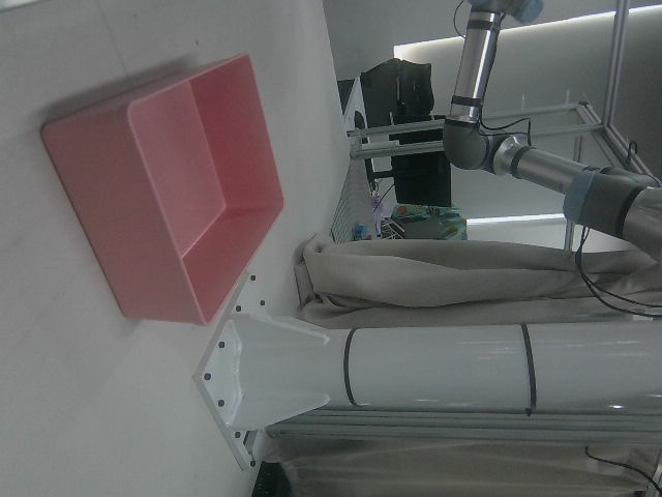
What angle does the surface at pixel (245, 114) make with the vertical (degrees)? Approximately 1 deg
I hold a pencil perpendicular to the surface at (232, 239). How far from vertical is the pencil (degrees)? Approximately 89 deg
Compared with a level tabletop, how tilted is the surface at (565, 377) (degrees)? Approximately 87 deg
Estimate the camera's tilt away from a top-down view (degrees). Approximately 76 deg
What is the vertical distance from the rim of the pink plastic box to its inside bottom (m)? Approximately 0.10 m
